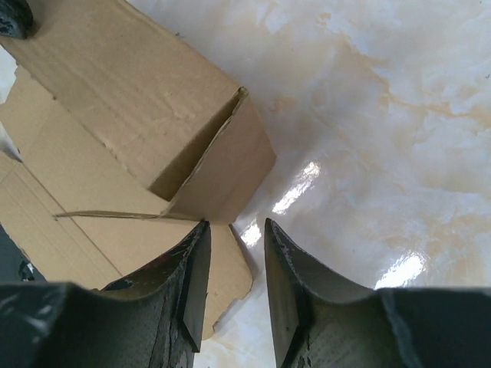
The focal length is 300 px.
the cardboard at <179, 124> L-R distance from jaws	Left by 1.9 cm
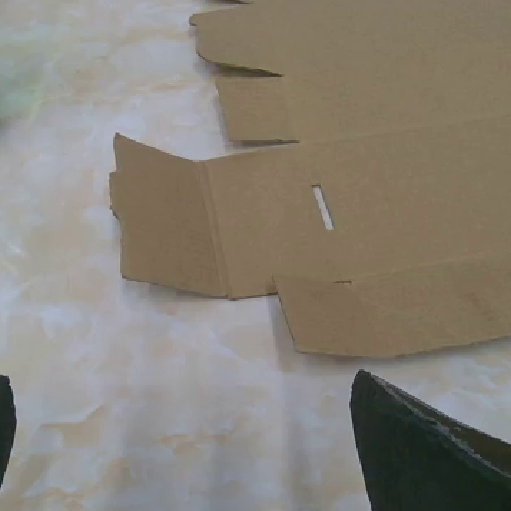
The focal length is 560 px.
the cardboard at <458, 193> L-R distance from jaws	Right by 13.1 cm
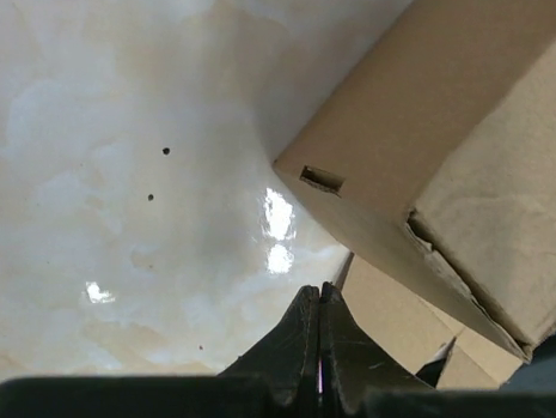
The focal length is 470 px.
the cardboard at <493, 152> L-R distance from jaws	Right by 3.2 cm
